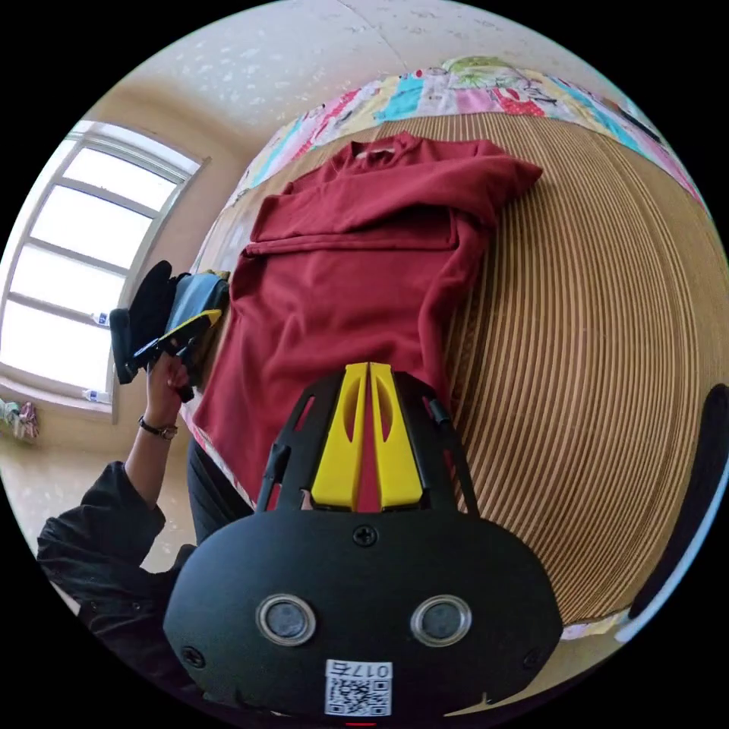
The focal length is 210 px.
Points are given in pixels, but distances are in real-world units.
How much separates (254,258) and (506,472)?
45.5cm

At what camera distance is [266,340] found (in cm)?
26.4

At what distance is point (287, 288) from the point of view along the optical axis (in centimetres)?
26.4

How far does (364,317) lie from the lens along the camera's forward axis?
8.00 inches

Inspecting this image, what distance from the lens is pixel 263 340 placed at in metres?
0.265

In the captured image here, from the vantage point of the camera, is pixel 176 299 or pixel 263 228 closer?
pixel 263 228

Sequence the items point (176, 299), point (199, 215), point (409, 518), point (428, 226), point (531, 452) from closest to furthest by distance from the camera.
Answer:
point (409, 518) → point (531, 452) → point (428, 226) → point (176, 299) → point (199, 215)

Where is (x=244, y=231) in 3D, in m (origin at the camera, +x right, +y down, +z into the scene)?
(-0.333, -0.391, 0.468)

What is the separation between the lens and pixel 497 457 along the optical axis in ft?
0.467

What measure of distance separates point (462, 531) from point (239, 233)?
742mm

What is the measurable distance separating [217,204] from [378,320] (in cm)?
162.2

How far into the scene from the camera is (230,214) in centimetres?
61.6

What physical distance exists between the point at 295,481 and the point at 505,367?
16.7cm

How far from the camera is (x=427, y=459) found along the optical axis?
7.0 cm

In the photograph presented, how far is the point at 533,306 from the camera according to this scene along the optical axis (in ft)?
0.473

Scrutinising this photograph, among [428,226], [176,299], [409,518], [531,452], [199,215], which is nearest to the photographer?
[409,518]

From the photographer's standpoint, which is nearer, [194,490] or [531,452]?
[531,452]

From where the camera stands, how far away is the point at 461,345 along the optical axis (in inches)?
6.75

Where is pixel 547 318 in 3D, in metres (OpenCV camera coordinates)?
(0.153, -0.044, 0.137)

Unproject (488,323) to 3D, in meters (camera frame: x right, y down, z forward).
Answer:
(0.106, -0.041, 0.162)

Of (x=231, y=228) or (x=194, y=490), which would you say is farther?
(x=231, y=228)

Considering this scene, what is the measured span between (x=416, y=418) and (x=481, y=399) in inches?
4.03

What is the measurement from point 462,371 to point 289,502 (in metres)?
0.158
